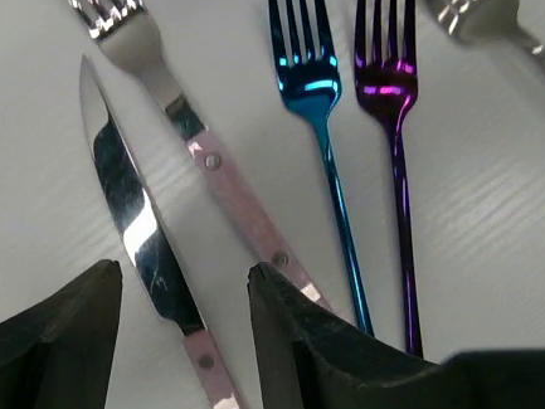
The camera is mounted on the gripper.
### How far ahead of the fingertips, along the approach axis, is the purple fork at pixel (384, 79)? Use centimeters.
That'd be 7.8 cm.

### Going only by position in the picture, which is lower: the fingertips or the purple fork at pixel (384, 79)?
The fingertips are lower in the picture.

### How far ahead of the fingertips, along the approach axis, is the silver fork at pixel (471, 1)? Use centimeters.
That'd be 9.7 cm.

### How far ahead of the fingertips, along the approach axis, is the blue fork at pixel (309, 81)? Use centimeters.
That'd be 7.9 cm.

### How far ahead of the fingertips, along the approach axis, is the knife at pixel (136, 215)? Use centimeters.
That'd be 4.6 cm.

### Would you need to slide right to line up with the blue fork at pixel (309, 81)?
yes

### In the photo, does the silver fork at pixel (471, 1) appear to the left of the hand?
no

